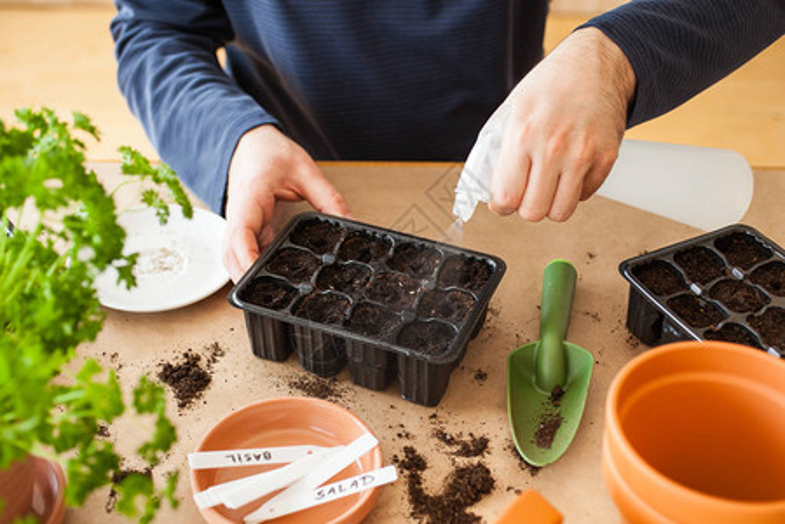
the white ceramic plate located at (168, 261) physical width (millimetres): 118
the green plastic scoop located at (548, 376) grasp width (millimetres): 59
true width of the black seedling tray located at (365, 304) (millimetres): 114
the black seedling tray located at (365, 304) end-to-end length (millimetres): 185
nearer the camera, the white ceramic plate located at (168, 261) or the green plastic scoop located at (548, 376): green plastic scoop
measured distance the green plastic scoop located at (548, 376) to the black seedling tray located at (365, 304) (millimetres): 143
